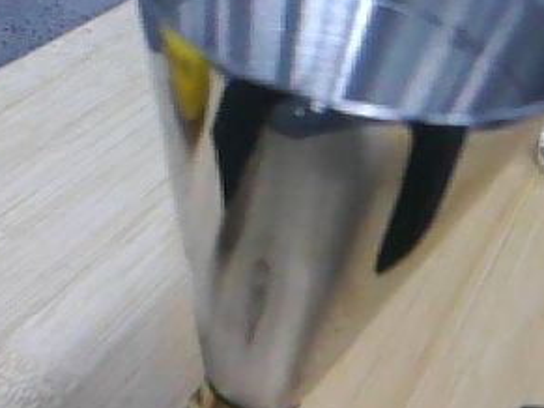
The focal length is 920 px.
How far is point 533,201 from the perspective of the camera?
291mm

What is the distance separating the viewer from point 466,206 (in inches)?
3.94

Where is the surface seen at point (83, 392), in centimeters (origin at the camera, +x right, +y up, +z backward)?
(-4.1, -4.1, -19.7)

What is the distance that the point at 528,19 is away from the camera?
0.11 meters

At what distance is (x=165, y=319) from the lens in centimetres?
22.0

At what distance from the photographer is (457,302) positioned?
0.24 m

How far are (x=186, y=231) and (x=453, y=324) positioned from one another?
0.14m

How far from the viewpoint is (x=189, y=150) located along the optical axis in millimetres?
96

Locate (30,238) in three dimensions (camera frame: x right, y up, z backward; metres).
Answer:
(-0.062, -0.009, -0.232)

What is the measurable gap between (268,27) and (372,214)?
0.03m

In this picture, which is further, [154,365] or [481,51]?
[154,365]

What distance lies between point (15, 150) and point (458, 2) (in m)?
0.17

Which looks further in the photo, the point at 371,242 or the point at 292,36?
the point at 292,36

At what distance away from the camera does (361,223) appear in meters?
0.09

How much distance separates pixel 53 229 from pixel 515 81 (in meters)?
0.16

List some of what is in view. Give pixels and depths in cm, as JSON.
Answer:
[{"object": "jigger", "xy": [262, 354], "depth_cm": 11.5}]

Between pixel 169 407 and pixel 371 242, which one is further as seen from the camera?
pixel 169 407

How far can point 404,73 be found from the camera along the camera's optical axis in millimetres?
117
